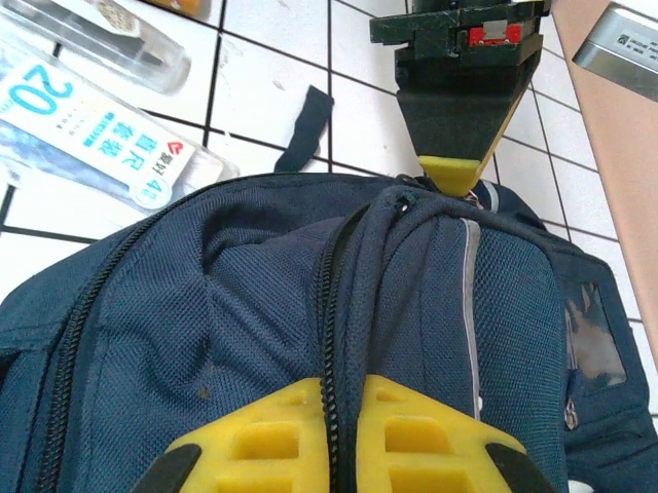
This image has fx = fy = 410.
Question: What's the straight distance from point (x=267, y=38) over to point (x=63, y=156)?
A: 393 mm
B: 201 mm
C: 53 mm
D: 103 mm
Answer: B

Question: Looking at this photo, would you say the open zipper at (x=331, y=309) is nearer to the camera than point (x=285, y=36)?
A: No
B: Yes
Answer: B

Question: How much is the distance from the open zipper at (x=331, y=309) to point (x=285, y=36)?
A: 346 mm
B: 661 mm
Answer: A

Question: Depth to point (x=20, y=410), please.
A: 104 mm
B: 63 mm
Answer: A

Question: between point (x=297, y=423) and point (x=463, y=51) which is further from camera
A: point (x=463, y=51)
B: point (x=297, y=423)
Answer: A

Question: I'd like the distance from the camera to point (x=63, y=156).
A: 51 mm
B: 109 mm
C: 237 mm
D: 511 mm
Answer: C

